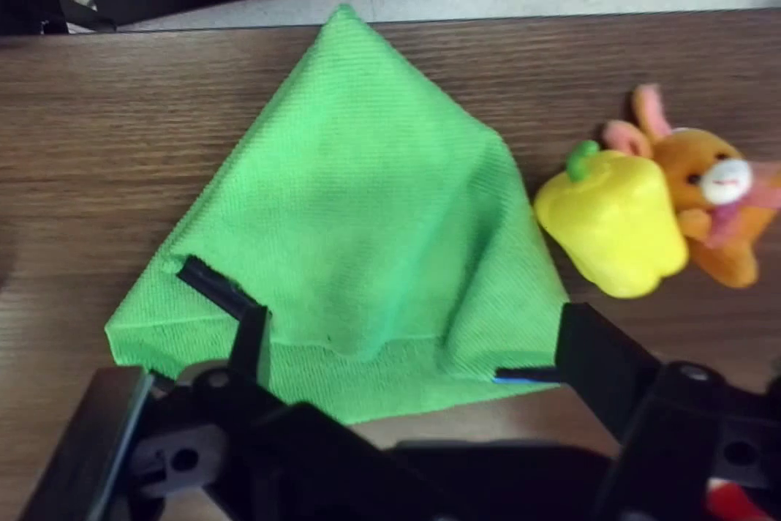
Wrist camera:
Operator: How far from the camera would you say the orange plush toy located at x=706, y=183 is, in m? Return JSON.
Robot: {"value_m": 0.219}
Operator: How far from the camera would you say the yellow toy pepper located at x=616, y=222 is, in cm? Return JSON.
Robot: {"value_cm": 22.1}
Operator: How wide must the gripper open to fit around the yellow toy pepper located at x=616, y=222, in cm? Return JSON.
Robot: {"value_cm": 6.6}
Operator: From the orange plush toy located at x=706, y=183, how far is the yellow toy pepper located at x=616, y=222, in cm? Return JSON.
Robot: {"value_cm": 4.0}
